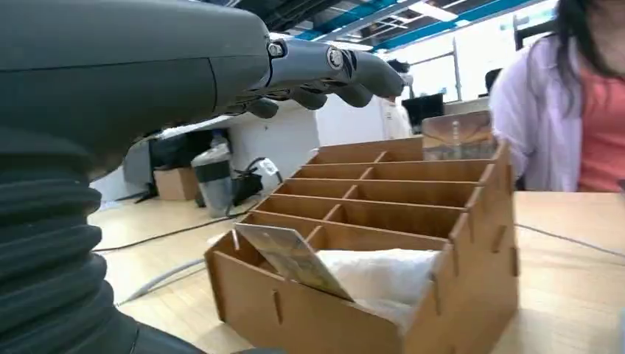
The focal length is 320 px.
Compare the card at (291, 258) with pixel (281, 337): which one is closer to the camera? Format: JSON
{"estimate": "card at (291, 258)"}

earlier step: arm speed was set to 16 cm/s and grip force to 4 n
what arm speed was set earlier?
the arm speed was set to 16 cm/s.

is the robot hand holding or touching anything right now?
no, the dark hand looks empty and is just stretched out in the air.

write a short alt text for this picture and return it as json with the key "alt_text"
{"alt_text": "a dark robot hand reaching out near a brown tiered organizer on a light wooden table"}

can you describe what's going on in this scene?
a dark robotic arm and hand stretch in from the left near a brown stepped organizer with several compartments on a light wooden table. the organizer has a couple of flat card-like items and something white and soft in it. a person in a light purple top over a coral shirt is on the right, in what looks like a bright office or lab.

